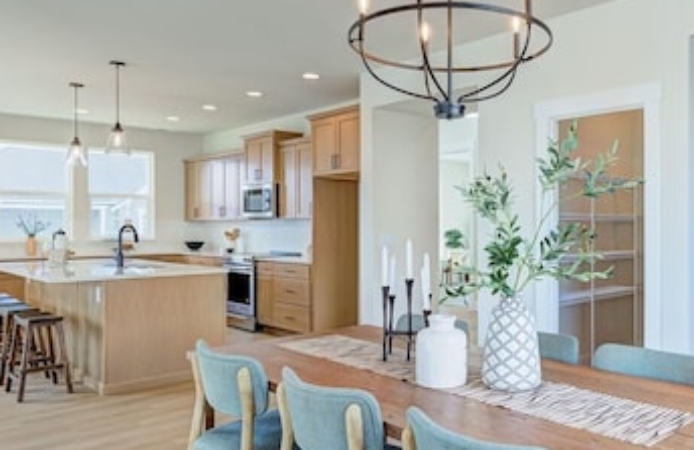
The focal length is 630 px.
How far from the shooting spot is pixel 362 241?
546 cm

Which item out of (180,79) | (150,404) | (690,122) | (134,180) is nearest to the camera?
(690,122)

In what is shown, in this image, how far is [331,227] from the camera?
6.76 meters

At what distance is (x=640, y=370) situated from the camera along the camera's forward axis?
218 cm

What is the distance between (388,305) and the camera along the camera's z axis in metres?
2.42

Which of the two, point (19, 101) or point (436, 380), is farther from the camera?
point (19, 101)

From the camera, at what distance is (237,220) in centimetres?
881

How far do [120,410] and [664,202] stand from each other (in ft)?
12.4

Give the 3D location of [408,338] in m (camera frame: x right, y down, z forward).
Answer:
(0.26, 0.46, 2.52)

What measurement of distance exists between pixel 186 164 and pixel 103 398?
16.7 ft

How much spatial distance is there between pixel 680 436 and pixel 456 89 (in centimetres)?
350

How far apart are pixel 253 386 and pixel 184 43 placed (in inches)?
134

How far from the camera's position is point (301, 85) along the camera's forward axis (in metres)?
6.12

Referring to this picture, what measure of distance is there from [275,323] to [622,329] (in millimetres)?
3883

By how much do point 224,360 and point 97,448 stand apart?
2.04 m

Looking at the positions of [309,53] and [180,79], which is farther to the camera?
[180,79]

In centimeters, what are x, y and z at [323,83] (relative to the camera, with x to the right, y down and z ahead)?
(-18, -132, 600)

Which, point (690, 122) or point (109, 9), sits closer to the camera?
point (690, 122)

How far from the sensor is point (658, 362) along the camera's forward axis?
214 centimetres

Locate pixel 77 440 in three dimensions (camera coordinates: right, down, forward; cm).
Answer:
(-154, 127, 395)

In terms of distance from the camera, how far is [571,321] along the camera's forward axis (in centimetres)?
425

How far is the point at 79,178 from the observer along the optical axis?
874cm

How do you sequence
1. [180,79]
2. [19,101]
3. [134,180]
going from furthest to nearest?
[134,180] > [19,101] > [180,79]
